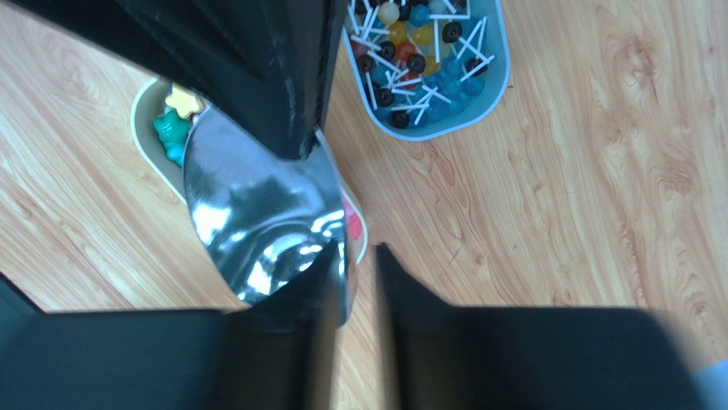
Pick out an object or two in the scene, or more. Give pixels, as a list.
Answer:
- metal scoop [256,205]

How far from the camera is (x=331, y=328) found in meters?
0.091

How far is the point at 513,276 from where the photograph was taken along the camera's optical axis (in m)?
0.354

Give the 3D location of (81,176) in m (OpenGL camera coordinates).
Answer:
(-0.225, 0.022, -0.293)

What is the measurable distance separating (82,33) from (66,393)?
7.0 centimetres

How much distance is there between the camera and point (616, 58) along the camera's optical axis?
29.2 cm

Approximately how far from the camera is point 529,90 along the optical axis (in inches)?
11.65

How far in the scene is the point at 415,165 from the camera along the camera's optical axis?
1.019ft

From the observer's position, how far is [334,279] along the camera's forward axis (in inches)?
4.11

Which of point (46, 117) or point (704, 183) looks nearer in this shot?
point (46, 117)

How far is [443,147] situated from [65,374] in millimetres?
298

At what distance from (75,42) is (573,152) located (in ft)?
1.312

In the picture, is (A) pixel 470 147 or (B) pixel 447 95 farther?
(A) pixel 470 147

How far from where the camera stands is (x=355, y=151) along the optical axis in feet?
0.993

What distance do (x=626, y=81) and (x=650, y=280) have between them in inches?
8.04

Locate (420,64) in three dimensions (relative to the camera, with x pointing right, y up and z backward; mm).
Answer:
(43, 98, -259)

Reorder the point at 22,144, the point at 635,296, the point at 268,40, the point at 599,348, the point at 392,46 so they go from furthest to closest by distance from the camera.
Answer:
the point at 635,296
the point at 22,144
the point at 392,46
the point at 268,40
the point at 599,348

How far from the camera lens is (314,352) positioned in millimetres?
63
